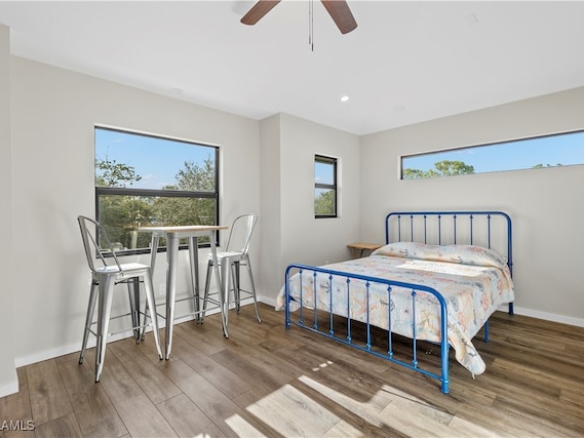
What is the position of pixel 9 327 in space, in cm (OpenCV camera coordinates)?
(-189, 73, 215)

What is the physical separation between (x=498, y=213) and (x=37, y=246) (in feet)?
14.9

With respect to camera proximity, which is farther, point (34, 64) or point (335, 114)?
point (335, 114)

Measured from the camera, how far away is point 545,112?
134 inches

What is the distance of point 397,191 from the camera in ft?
15.1

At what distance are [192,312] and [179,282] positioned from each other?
0.36m

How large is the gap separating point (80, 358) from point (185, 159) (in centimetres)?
212

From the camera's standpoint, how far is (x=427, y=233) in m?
4.30

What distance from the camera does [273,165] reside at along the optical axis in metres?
4.04

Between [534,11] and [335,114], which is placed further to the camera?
[335,114]

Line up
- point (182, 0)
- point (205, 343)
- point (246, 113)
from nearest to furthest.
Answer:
point (182, 0)
point (205, 343)
point (246, 113)

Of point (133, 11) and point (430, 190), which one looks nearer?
point (133, 11)

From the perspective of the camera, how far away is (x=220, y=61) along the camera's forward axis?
266 centimetres

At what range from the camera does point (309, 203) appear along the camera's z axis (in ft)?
14.1

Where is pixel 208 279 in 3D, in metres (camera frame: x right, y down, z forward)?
(-0.88, 0.64, 3.40)

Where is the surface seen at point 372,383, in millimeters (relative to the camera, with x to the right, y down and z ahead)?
(549, 1125, 2196)

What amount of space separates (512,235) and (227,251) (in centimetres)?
325

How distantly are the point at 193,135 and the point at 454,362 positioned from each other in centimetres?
331

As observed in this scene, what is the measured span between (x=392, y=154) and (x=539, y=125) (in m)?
1.71

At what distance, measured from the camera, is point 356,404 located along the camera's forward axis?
1962 mm

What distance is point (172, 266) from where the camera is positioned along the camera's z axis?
2.66 meters

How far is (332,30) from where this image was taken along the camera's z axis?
7.29ft

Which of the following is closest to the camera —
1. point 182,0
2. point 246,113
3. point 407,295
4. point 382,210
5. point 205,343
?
point 182,0
